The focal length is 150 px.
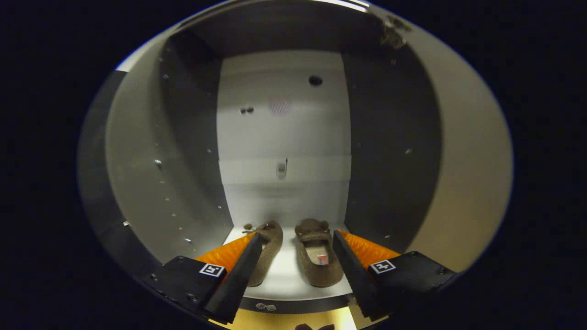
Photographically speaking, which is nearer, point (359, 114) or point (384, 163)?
point (384, 163)

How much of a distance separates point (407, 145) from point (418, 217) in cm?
10.2

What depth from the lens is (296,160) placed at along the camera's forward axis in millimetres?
354

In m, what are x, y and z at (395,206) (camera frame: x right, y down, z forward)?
(0.140, 0.058, 0.177)

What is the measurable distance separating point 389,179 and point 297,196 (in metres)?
0.235

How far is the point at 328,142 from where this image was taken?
347 mm

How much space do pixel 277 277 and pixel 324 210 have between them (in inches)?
9.33

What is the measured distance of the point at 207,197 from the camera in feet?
0.912

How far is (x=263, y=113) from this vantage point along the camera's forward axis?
32.4 cm

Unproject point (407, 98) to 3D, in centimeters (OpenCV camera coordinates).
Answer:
(13.8, -10.5, 12.9)

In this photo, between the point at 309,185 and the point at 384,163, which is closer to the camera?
the point at 384,163

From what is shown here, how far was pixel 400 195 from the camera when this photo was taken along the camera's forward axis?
6.60 inches

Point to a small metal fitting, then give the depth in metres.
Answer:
(282,170), 0.359 metres

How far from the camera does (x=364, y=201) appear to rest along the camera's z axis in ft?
0.931

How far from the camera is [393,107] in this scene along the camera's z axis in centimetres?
16.4

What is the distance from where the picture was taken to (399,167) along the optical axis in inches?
6.77

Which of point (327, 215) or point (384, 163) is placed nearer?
point (384, 163)

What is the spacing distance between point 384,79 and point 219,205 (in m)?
0.450

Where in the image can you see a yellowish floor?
(284, 321)

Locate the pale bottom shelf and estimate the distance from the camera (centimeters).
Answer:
(287,274), 21.5 centimeters
